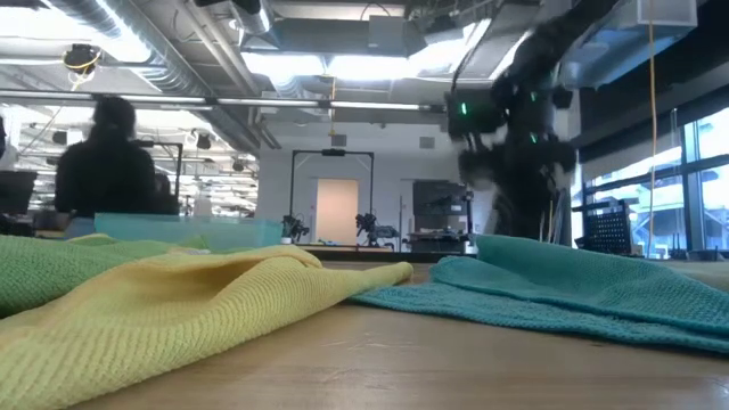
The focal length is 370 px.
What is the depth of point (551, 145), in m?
0.373
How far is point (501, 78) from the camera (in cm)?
47.1
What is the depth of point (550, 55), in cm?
45.3
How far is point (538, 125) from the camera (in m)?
0.451
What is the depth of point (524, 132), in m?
0.453
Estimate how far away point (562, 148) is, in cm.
37.0
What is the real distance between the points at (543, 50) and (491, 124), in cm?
10.4
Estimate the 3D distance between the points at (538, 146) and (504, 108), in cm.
15.9
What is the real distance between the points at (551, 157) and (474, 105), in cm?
15.3
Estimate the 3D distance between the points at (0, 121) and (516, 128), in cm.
58.2
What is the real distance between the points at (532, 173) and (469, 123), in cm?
12.1
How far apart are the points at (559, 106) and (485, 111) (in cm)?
9.8
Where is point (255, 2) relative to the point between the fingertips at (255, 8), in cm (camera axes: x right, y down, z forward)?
0.1, -0.3, -0.4
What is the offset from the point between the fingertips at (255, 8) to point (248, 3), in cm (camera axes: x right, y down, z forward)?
-0.5, -0.1, -0.7
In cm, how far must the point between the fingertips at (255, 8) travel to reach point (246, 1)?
1.1
